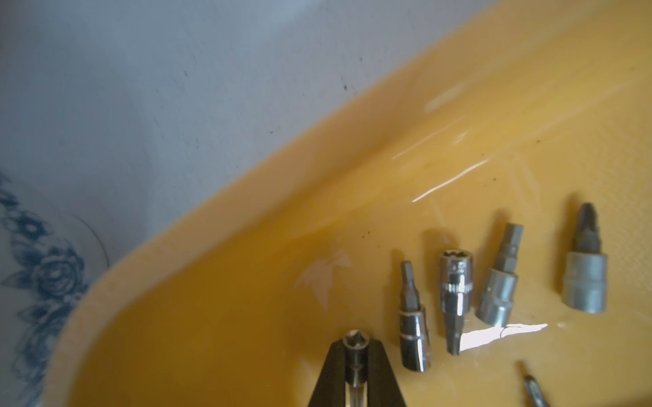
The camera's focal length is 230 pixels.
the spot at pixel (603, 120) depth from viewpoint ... 0.078 m
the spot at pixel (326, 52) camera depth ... 0.089 m
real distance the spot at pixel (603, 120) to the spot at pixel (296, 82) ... 0.109 m
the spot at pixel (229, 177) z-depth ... 0.100 m
